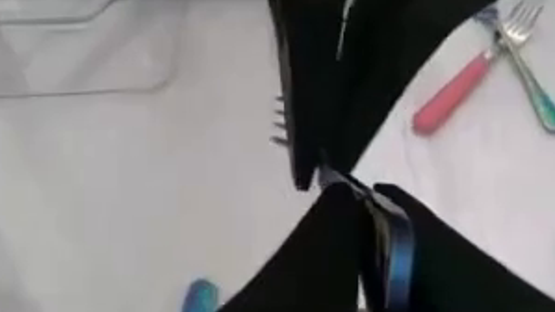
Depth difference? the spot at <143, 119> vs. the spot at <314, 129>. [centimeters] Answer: ~32.2 cm
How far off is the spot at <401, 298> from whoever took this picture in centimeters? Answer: ~7.9 cm
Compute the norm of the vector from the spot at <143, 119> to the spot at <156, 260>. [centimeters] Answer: ~13.1 cm
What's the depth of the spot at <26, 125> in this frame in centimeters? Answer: ~49.1 cm
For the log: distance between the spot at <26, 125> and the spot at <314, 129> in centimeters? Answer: ~38.5 cm
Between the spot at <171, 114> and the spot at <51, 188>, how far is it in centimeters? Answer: ~10.8 cm
